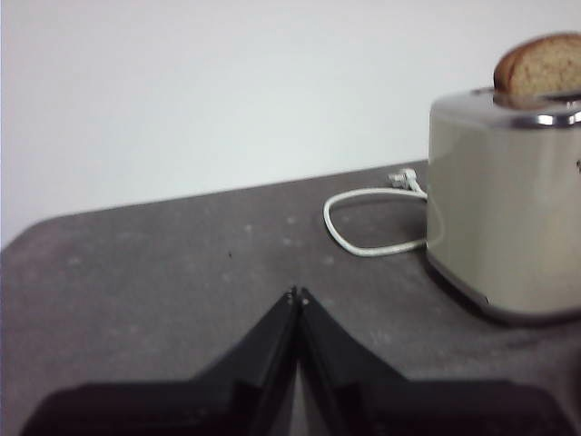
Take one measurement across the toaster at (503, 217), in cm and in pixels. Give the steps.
Real span ~ 16.9 cm
Endpoints: (503, 107), (503, 317)
Apparent span = 317 - 107 = 210 px
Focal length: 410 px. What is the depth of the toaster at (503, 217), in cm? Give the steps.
Depth = focal length * real span / apparent span = 410 * 16.9 / 210 = 33.0 cm
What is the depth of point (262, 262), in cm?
51.2
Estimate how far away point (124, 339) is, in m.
0.40
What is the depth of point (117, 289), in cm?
48.7
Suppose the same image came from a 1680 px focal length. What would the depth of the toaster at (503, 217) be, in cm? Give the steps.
Depth = focal length * real span / apparent span = 1680 * 16.9 / 210 = 135.2 cm
